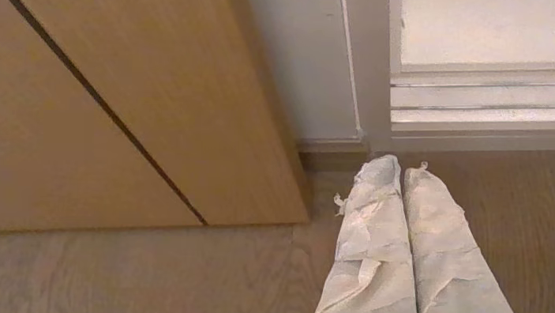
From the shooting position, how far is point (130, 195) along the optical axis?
0.72m

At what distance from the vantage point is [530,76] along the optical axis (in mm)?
753

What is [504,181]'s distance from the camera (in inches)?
29.64

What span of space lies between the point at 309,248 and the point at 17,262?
46.7 cm

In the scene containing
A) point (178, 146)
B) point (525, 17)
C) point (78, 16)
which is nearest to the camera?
point (78, 16)

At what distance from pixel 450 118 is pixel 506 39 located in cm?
16.5

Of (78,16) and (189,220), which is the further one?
(189,220)

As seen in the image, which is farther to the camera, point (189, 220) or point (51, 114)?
point (189, 220)

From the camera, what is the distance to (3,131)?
0.59 meters

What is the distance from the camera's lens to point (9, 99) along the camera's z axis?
21.30 inches

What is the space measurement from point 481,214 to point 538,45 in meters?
0.28

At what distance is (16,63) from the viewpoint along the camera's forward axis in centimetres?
49.2

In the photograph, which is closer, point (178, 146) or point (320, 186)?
point (178, 146)

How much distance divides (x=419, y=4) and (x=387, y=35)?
281 millimetres

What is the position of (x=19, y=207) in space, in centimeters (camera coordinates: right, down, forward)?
(-36.1, 7.4, 77.7)

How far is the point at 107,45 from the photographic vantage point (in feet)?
1.51

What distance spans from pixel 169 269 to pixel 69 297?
0.513 feet

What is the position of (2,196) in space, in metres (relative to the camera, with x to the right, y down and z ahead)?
(-0.367, 0.056, 0.747)

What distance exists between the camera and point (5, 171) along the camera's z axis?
0.68 metres

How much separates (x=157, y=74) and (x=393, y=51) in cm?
43.1

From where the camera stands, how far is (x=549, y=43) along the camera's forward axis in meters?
0.77

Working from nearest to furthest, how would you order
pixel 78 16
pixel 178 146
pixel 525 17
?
1. pixel 78 16
2. pixel 178 146
3. pixel 525 17

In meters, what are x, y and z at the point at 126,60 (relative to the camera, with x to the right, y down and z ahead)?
(-0.128, -0.082, 0.477)
